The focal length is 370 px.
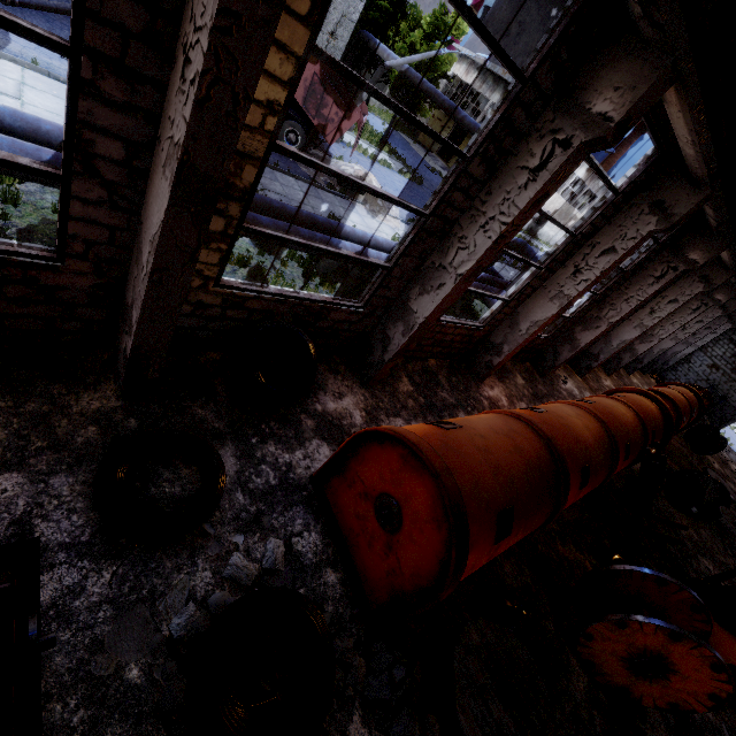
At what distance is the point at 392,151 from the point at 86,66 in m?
32.3

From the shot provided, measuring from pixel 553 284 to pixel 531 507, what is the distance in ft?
21.3

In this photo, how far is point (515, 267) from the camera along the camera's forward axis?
28.0 meters

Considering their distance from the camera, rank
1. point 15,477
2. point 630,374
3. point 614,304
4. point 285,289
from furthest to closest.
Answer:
point 630,374 > point 614,304 > point 285,289 > point 15,477

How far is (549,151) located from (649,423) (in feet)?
29.0

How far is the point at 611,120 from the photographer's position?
184 inches

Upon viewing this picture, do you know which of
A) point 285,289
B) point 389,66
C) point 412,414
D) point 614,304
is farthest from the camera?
point 389,66

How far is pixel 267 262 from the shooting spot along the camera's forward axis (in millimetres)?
9758

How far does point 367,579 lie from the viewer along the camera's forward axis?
16.0ft

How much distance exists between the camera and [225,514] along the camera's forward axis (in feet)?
15.6

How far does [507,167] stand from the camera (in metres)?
5.67

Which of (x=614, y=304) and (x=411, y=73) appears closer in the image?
(x=614, y=304)

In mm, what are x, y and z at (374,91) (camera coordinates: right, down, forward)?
(70, -3071, 4086)

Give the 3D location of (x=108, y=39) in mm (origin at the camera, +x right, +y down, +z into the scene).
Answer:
(-2042, -2586, 2898)

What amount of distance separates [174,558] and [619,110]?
24.7 ft

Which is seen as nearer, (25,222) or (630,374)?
(25,222)

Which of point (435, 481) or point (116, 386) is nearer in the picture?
point (435, 481)

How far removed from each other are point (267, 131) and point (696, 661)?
900 centimetres

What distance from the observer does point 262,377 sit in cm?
581

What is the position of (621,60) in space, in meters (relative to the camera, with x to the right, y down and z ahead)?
(3.16, -3.84, 4.59)

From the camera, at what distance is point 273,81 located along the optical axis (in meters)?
3.58

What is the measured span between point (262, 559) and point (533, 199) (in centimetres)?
617

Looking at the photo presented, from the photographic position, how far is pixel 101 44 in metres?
2.90
